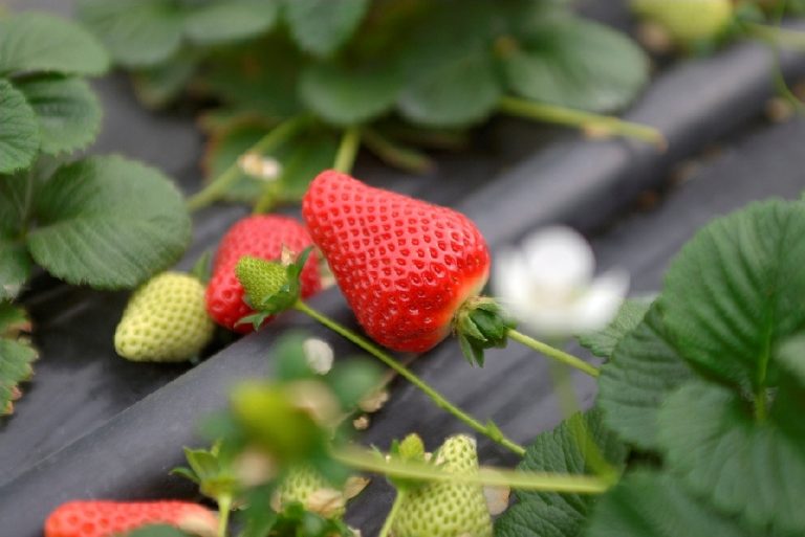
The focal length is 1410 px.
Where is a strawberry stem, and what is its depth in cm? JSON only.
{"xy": [475, 478], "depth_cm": 29.9}
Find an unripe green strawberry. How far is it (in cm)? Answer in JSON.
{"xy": [165, 320], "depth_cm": 35.6}
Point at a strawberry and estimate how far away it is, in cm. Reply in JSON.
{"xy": [396, 259], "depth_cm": 33.2}
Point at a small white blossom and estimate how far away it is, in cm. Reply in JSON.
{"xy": [558, 285], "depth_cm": 31.1}
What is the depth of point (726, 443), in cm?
29.2
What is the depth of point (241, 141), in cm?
44.6
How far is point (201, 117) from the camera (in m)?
0.461
